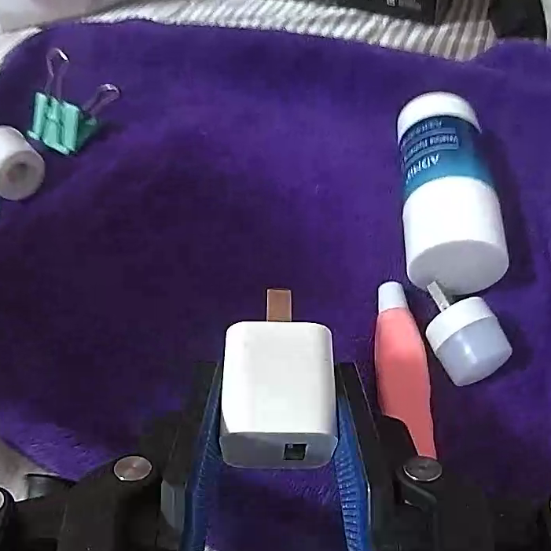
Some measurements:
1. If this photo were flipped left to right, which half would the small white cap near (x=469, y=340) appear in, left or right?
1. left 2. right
1
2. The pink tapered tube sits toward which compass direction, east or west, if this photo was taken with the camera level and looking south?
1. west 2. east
1
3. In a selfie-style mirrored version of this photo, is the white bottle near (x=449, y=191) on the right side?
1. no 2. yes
1
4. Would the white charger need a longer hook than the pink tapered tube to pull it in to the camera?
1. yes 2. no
2
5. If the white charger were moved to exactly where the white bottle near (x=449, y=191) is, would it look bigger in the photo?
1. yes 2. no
2
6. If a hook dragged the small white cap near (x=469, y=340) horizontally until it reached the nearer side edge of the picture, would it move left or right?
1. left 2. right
2
